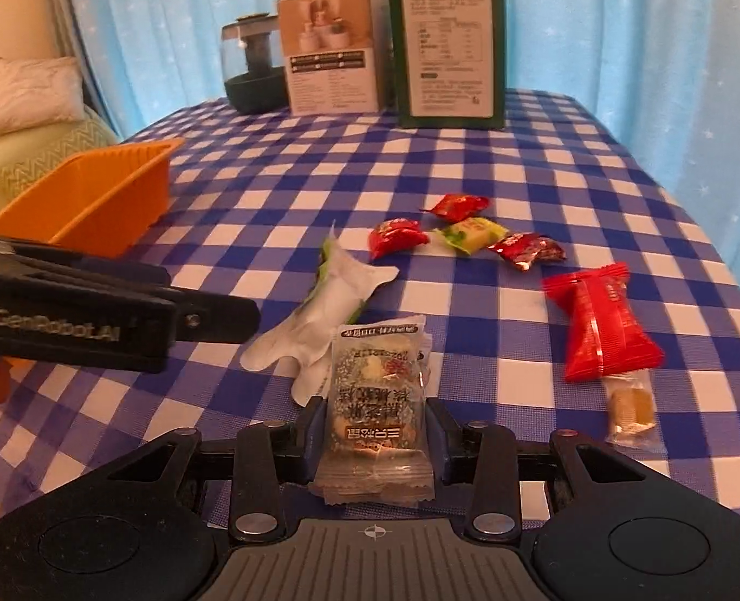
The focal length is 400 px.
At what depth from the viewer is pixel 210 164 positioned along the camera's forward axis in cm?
42.6

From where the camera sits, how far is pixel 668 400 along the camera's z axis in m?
0.158

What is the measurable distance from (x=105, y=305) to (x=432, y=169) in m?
0.310

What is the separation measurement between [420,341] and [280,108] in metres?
0.565

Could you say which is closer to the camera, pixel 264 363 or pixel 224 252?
pixel 264 363

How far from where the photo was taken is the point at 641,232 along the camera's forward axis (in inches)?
10.36

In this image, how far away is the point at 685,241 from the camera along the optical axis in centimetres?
24.9

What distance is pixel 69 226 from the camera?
0.229 metres

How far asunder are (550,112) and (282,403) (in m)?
0.519

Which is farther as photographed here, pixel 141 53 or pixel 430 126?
pixel 141 53

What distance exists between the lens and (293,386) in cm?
19.0

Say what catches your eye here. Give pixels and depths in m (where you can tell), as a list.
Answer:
- small brown sweet (629, 406): 0.150 m
- red packet (600, 324): 0.167 m
- pillow (28, 92)
- clear snack packet (372, 395)

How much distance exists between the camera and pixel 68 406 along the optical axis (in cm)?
19.0

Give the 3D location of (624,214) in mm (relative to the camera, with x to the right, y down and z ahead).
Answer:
(209, -73, 282)

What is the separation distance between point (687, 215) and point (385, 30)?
0.442 metres

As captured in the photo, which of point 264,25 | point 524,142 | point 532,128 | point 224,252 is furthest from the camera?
point 264,25

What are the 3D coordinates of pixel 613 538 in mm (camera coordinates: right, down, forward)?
(38, 37, 46)

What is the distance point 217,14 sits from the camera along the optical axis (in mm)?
790
